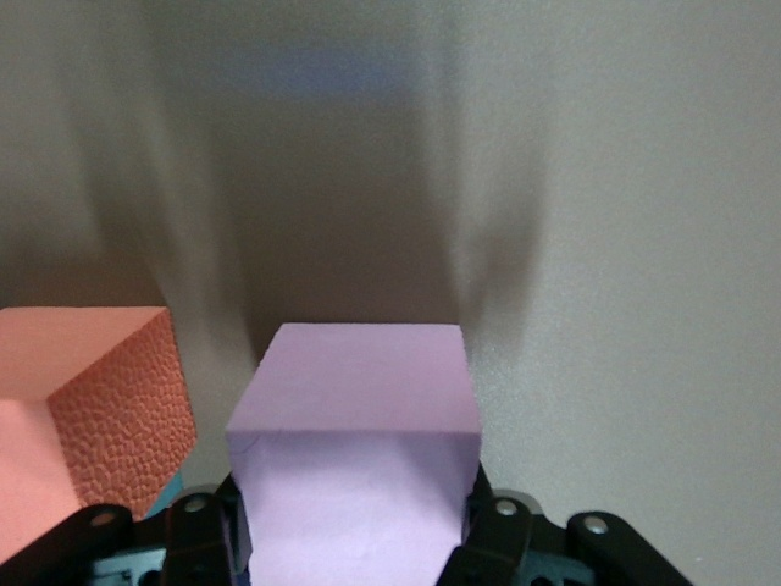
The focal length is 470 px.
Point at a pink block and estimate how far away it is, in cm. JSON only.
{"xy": [354, 427], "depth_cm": 11.2}
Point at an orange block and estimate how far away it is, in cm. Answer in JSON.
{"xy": [99, 427], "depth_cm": 13.3}
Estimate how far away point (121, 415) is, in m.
0.143
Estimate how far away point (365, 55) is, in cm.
13.5
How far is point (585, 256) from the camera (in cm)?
15.4
